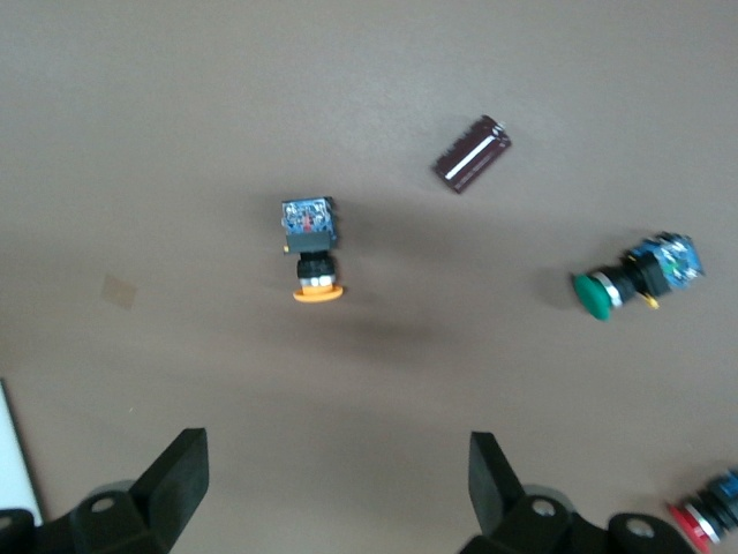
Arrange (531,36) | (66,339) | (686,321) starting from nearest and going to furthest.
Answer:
(531,36) → (686,321) → (66,339)

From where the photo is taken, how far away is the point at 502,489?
0.114 m

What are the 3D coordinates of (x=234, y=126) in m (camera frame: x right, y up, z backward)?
(-0.107, 0.119, -0.346)

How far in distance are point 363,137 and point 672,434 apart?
35.6cm

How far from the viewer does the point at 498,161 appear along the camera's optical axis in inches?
13.14

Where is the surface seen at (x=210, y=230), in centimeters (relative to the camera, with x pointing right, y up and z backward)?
(-13.4, 4.0, -36.9)

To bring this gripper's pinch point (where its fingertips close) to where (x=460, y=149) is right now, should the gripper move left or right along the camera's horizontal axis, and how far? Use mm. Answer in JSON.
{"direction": "right", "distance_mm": 73}

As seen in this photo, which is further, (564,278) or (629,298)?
(564,278)

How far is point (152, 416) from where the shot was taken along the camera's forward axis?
0.419 metres

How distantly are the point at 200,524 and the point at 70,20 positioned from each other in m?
0.461

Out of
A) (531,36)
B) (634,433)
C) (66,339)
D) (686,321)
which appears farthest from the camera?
(66,339)

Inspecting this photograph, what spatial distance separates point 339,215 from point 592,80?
208 mm

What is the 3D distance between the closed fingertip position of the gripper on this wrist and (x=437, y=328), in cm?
21.8

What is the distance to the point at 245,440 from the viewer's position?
416 mm

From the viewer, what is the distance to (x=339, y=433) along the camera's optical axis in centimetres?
40.4

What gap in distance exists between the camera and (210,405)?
1.345 ft

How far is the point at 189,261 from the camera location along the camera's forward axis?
0.377 meters

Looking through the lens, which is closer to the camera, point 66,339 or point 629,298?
point 629,298

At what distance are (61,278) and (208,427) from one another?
187 mm

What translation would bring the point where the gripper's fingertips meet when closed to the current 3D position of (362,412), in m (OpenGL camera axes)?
(0.003, -0.059, -0.233)

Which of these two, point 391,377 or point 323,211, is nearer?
point 323,211

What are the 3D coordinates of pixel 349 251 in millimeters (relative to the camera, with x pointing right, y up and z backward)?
(-18, 22, -362)

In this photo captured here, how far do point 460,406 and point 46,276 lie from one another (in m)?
0.383

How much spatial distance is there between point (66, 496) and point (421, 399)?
380 mm

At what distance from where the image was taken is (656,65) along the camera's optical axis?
0.308 metres

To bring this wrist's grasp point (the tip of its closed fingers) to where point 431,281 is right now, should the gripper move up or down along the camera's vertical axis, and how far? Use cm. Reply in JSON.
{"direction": "up", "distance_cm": 5.8}

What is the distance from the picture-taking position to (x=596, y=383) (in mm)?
370
